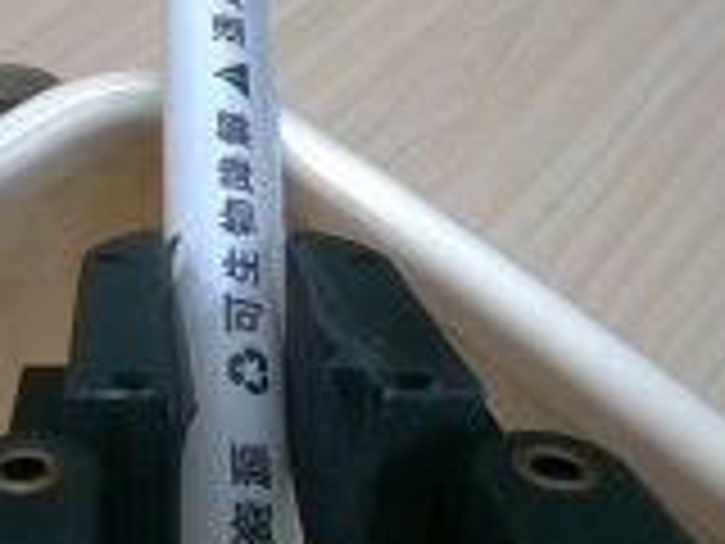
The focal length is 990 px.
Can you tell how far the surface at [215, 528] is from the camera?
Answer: 9 cm.
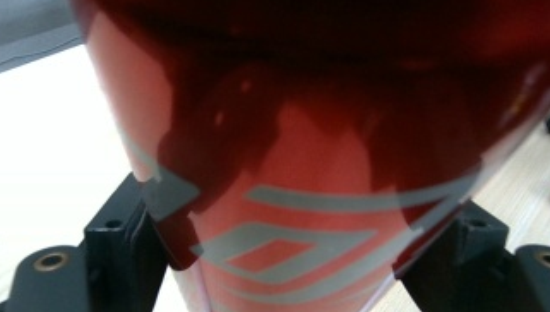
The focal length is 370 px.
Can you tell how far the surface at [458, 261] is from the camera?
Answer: 7 cm.
